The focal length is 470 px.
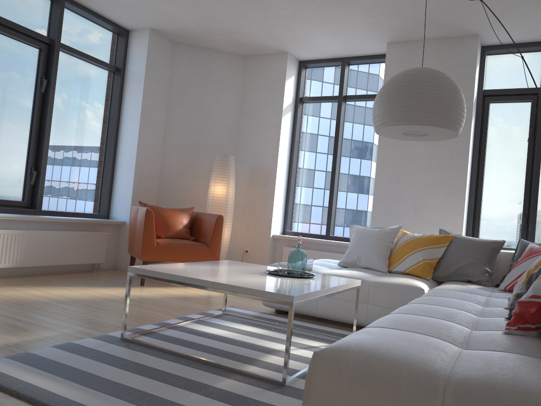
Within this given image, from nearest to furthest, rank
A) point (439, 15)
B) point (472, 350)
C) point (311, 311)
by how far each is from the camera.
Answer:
point (472, 350)
point (311, 311)
point (439, 15)

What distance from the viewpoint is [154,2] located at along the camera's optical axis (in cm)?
506

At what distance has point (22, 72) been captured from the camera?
191 inches

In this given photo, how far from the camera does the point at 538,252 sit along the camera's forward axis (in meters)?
3.44

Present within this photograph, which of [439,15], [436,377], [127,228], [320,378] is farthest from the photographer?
[127,228]

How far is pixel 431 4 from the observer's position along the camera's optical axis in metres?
4.50

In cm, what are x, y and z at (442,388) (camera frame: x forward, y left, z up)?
(130, -48, -52)

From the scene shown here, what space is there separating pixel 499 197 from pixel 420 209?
920mm

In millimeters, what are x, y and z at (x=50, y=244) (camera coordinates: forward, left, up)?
(4811, 2259, -426)

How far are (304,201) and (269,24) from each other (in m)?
2.32

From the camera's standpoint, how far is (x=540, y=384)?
50.2 inches

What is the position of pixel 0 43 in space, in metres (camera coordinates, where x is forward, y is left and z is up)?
(4.65, 2.67, 1.58)

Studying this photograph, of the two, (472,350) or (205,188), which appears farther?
(205,188)

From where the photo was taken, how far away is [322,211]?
247 inches

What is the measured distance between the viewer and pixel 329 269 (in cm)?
397

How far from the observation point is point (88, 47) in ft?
18.3

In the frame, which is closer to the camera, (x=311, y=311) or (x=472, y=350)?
(x=472, y=350)

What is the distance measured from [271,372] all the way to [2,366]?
4.18ft

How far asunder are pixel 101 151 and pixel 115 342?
366 centimetres

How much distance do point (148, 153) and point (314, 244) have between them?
2385 millimetres

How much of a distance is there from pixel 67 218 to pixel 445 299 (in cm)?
397

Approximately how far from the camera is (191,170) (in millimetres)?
6237

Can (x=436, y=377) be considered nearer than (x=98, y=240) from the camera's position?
Yes
